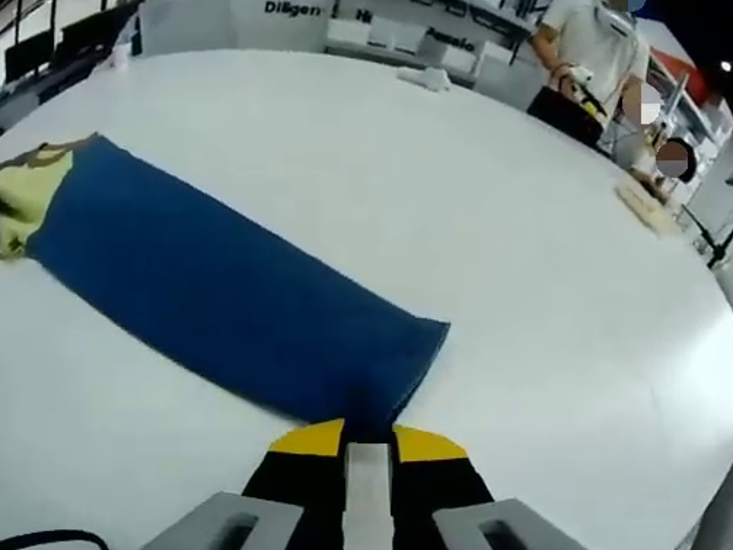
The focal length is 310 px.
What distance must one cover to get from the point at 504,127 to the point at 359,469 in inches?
28.22

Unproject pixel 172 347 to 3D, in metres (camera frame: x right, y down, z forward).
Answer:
(-0.098, 0.036, 0.131)

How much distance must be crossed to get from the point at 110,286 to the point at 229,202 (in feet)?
0.370

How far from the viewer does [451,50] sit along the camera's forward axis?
165.9 centimetres

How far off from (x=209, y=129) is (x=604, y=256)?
0.515m

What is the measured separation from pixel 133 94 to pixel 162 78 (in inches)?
4.46

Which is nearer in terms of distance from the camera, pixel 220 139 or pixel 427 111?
pixel 220 139

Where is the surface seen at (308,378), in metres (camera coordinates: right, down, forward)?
(-0.028, 0.049, 0.139)

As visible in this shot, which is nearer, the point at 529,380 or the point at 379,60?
the point at 529,380

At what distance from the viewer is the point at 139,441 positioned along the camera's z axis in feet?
0.324

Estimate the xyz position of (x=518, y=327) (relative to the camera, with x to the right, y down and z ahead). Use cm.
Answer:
(10.8, 3.7, 19.9)

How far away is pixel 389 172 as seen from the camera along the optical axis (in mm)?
299

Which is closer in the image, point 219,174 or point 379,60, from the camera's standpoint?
point 219,174

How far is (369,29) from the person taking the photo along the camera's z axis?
4.943ft

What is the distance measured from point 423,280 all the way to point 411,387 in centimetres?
8.5

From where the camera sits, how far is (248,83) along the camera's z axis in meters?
0.444

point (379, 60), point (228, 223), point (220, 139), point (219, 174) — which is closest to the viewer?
point (228, 223)

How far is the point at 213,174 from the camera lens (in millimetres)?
240

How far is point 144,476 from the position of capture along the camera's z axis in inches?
3.50

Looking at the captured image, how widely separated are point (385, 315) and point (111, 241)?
194 millimetres

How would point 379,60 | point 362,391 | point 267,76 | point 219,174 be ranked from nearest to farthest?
point 362,391 → point 219,174 → point 267,76 → point 379,60

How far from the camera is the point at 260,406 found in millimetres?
129

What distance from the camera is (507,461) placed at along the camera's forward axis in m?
0.132
